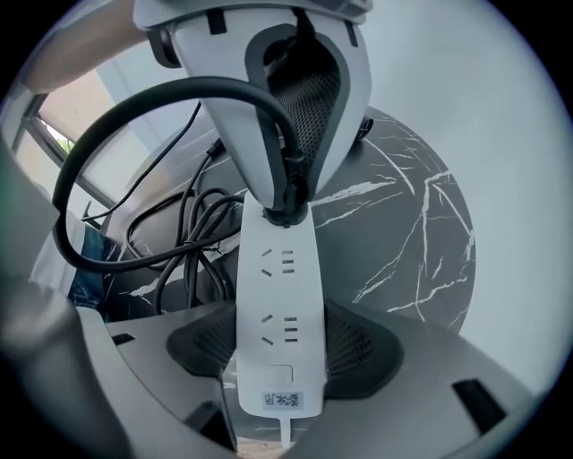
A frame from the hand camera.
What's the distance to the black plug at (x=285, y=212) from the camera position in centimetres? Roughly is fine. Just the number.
10
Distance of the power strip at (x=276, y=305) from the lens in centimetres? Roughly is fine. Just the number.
8
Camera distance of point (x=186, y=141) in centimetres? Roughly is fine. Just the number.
24
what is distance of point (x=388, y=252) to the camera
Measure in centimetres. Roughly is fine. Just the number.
11
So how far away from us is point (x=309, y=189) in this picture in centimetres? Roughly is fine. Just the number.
7
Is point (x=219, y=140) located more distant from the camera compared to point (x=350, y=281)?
Yes.
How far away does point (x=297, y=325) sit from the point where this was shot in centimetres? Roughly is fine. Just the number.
7
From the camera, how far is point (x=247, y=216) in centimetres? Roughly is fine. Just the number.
11
